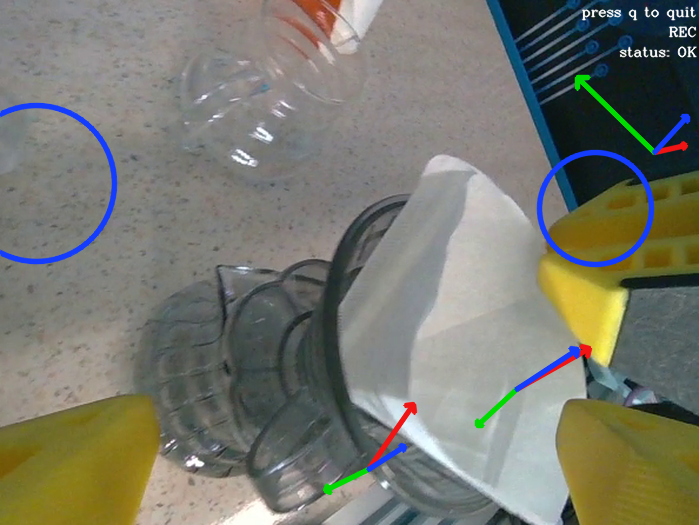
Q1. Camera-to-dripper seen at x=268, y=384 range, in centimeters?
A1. 18.6 centimeters

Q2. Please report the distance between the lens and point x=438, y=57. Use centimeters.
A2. 54.4 centimeters

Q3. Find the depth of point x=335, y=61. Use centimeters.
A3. 41.3 centimeters

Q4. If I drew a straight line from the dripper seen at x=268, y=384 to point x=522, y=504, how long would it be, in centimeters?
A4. 10.0 centimeters

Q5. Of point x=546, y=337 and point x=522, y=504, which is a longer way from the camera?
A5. Point x=546, y=337

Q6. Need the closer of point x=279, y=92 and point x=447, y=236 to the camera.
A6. Point x=447, y=236

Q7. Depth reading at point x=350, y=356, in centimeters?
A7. 12.9 centimeters

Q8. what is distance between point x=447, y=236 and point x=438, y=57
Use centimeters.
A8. 47.3 centimeters

